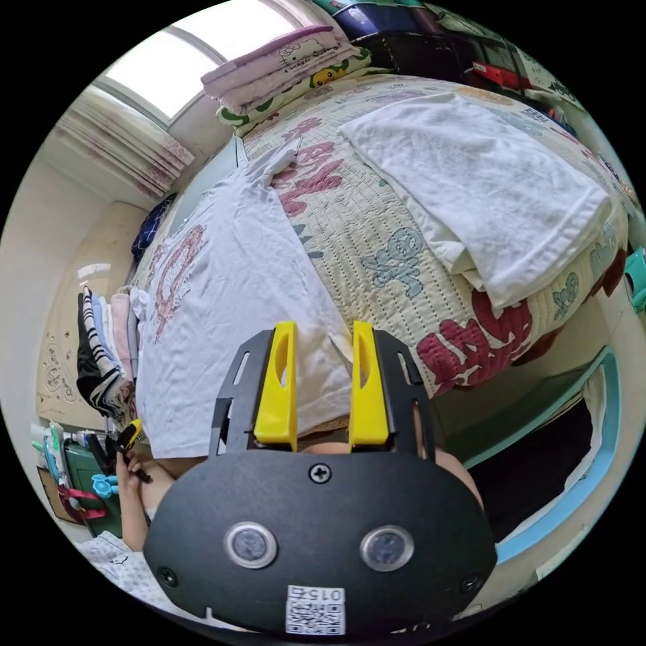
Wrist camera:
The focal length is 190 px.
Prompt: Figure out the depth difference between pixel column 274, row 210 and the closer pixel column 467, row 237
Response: 20.2 cm

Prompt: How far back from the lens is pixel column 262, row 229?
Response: 32.8 cm

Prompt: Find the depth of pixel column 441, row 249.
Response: 16.7 cm

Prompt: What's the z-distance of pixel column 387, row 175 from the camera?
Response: 22.2 cm

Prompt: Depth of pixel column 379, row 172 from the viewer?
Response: 23.3 cm

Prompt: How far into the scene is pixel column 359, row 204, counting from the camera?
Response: 24.8 cm

